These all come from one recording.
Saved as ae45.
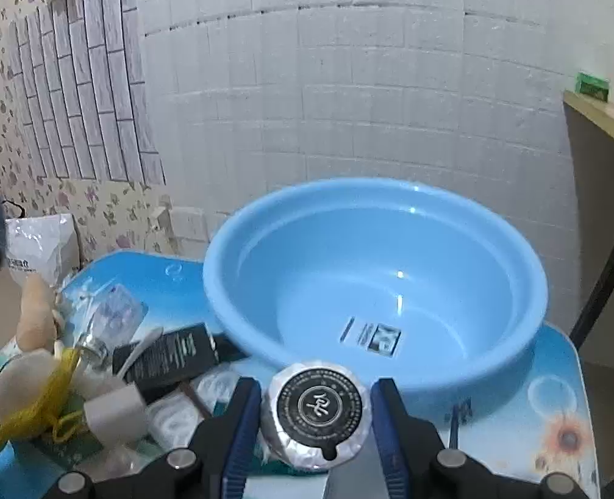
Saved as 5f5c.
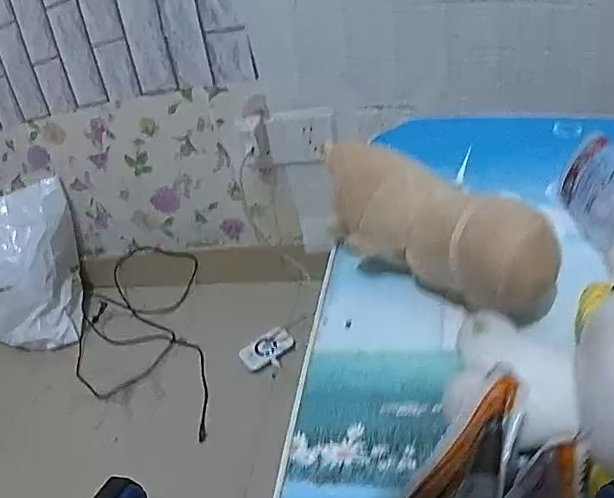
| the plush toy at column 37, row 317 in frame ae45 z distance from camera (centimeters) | 29 |
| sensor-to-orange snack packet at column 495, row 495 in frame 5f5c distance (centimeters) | 11 |
